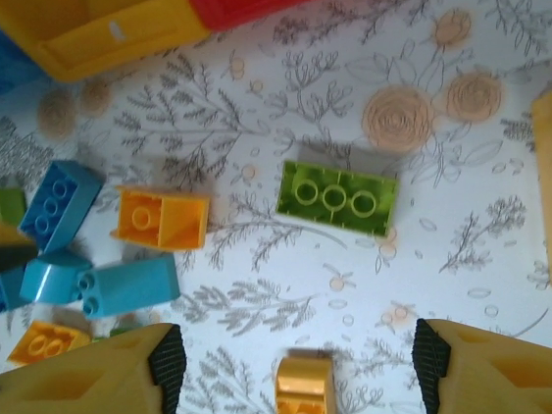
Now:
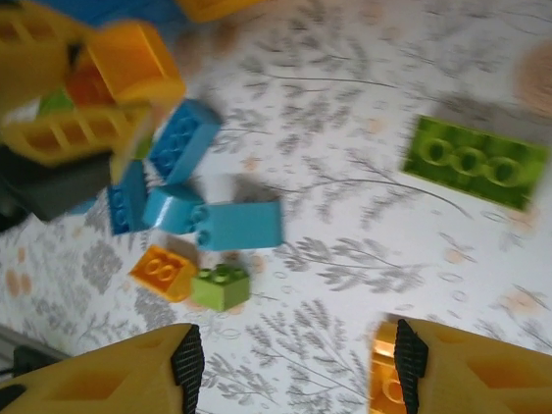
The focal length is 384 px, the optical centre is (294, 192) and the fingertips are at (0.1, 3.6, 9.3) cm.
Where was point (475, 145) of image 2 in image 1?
[338, 183]
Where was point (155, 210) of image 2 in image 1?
[34, 282]
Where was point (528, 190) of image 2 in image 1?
[388, 217]
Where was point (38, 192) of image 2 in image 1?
out of view
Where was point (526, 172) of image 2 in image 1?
[382, 201]
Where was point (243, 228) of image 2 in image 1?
[137, 286]
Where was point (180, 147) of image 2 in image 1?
[59, 211]
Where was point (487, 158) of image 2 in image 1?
[350, 193]
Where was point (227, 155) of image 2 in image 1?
[112, 213]
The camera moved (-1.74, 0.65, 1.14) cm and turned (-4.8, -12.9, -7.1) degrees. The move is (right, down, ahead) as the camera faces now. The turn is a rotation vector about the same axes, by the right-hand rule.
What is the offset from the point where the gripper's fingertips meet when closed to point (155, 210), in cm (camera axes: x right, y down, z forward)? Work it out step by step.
In image 1: (34, 282)
Lens distortion: small, but the parallax is too slight for a reliable depth
Depth ≈ 30.1 cm
Right of the camera = (x − centre x) × depth ÷ focal length = (155 − 294) × 30.1 ÷ 384 = -10.9 cm
Down from the camera = (y − centre y) × depth ÷ focal length = (210 − 192) × 30.1 ÷ 384 = 1.4 cm
Offset = (right, down, depth) − fingertips = (-10.9, 1.4, 30.1) − (0.1, 3.6, 9.3) = (-11.0, -2.2, 20.8) cm
Is that point where the fingertips would close? no
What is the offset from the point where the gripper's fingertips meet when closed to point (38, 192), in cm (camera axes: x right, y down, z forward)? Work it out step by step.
In image 1: out of view, so can't triangulate
Depth ≈ 13.1 cm
Right of the camera = (x − centre x) × depth ÷ focal length = (38 − 294) × 13.1 ÷ 384 = -8.7 cm
Down from the camera = (y − centre y) × depth ÷ focal length = (192 − 192) × 13.1 ÷ 384 = 0.0 cm
Offset = (right, down, depth) − fingertips = (-8.7, 0.0, 13.1) − (0.1, 3.6, 9.3) = (-8.8, -3.6, 3.8) cm
Is that point where the fingertips would close? no
